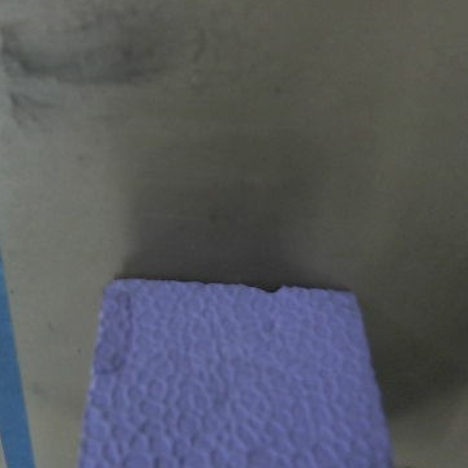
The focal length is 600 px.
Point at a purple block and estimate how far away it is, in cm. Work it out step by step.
Pixel: (236, 411)
Endpoints: (84, 427), (385, 424)
Size in the image = sqrt((385 - 84)^2 + (427 - 424)^2) = 301 px
Actual size: about 5.6 cm
Depth = focal length * actual size / size in the image = 600 * 5.6 / 301 = 11.2 cm
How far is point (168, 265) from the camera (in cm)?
14.5
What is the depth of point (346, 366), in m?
0.124
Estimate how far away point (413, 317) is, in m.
0.147
